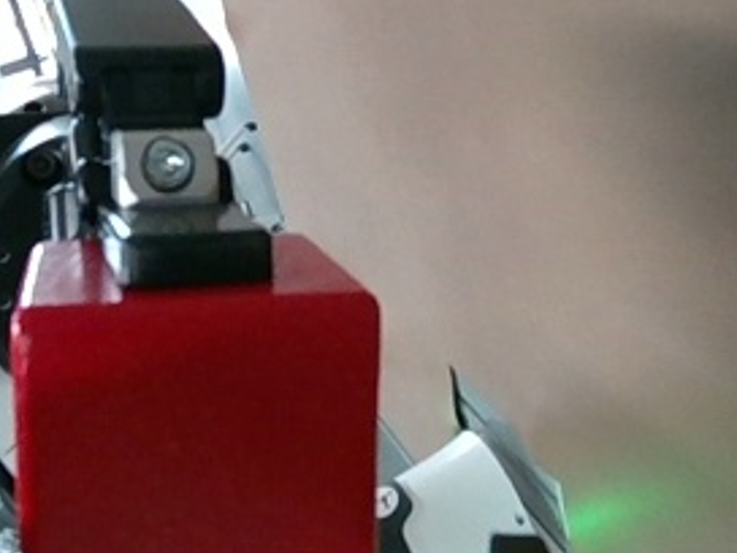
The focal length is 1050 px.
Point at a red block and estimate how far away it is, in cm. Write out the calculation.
Pixel: (193, 421)
Edge pixels: (17, 450), (374, 440)
Span in the image = √((374 - 17)² + (450 - 440)²) = 357 px
True span ≈ 5.6 cm
Depth = focal length · true span / span in the image = 1050 · 5.6 / 357 = 16.5 cm
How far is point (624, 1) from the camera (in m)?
0.494
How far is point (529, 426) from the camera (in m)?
0.826
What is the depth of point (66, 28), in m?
0.221
